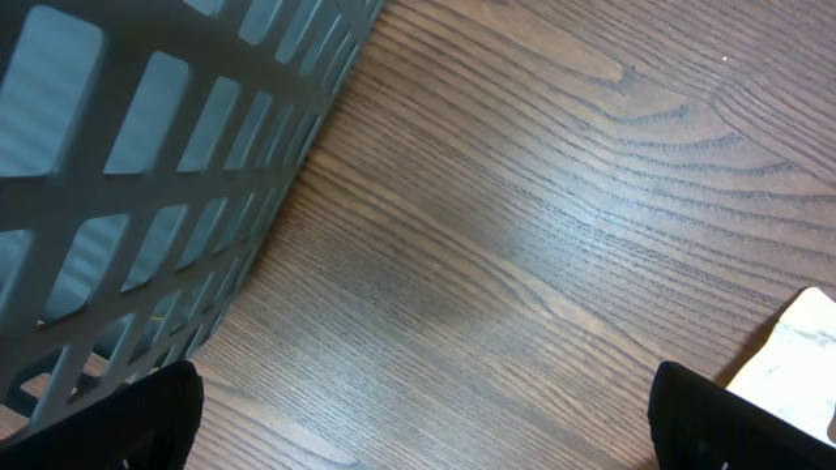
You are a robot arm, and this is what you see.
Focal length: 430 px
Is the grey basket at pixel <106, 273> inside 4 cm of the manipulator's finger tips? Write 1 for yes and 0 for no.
0
